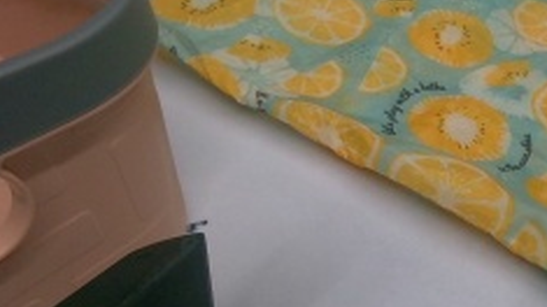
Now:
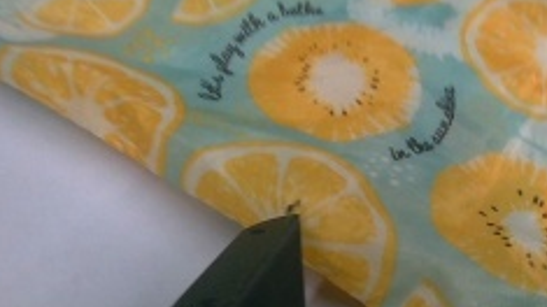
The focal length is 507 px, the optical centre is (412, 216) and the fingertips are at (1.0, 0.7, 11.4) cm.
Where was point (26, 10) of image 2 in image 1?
[280, 82]
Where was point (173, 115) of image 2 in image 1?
[379, 138]
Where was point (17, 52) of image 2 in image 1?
[289, 103]
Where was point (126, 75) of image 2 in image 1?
[345, 118]
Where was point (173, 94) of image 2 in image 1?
[370, 129]
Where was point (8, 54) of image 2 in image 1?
[284, 104]
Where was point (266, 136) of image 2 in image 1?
[429, 153]
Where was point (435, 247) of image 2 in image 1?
[534, 205]
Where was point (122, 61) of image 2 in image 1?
[337, 111]
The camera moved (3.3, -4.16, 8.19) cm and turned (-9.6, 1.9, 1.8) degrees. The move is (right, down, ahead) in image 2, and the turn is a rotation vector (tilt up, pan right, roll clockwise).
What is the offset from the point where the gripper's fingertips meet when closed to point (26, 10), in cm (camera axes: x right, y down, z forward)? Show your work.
Match in image 1: (280, 82)
Lens distortion: small
Corrected for the turn = (280, 82) rotated by (9.6, -1.9, -1.8) degrees = (247, -11)
Shift in x = 247 - 26 = 221 px
Pixels from centre = 247 - 412 = -165 px
Depth = (focal length * move right - pixels from centre * move ahead) / shift = (507 * 3.3 - (-165) * 8.19) / 221 = (1673.1 - (-1351.35)) / 221 = 3024.45 / 221 = 13.7 cm
Right of the camera = (x - centre x) * depth / focal length = (26 - 412) * 13.7 / 507 = -10.4 cm
Down from the camera = (y - centre y) * depth / focal length = (10 - 216) * 13.7 / 507 = -5.6 cm
From the fingertips = (right, down, depth) - fingertips = (-10.4, -5.6, 13.7) - (1.0, 0.7, 11.4) = (-11.4, -6.3, 2.3) cm
Is that point where the fingertips would close? no
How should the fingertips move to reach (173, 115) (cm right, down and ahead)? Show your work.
Match in image 1: (379, 138)
Lens distortion: small
Corrected for the turn = (379, 138) rotated by (9.6, -1.9, -1.8) degrees = (356, 49)
Shift in x = 356 - 173 = 183 px
Pixels from centre = 356 - 412 = -56 px
Depth = (focal length * move right - pixels from centre * move ahead) / shift = (507 * 3.3 - (-56) * 8.19) / 183 = (1673.1 - (-458.64)) / 183 = 2131.74 / 183 = 11.6 cm
Right of the camera = (x - centre x) * depth / focal length = (173 - 412) * 11.6 / 507 = -5.5 cm
Down from the camera = (y - centre y) * depth / focal length = (115 - 216) * 11.6 / 507 = -2.3 cm
From the fingertips = (right, down, depth) - fingertips = (-5.5, -2.3, 11.6) - (1.0, 0.7, 11.4) = (-6.5, -3.0, 0.2) cm
Is that point where the fingertips would close? no
